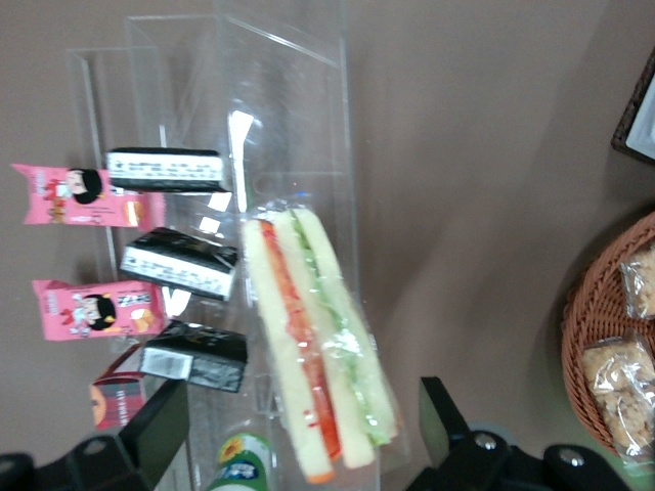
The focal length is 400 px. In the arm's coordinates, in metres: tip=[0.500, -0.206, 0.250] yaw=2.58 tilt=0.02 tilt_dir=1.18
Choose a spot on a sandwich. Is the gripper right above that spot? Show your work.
Sandwich: pixel (318, 349)
Spot straight below the gripper: (312, 340)
Offset right in the image ~ 0.003 m
Offset up in the image ~ -0.004 m
Image right, in the arm's axes = (cos(yaw), sin(yaw)) = (cos(2.58), sin(2.58)) = (-0.846, 0.533)
Image up, in the arm's axes = (-sin(yaw), cos(yaw)) = (-0.533, -0.846)
Move = offset right * image right + offset up * image up = 0.003 * (-0.846, 0.533) + (-0.004) * (-0.533, -0.846) = (0.000, 0.005) m
New position = tip + move = (0.500, -0.206) + (0.000, 0.005) = (0.500, -0.201) m
Distance to move = sqrt(0.000**2 + 0.005**2) = 0.005 m
Lined up (within 0.02 m)? 0.005 < 0.02, so yes
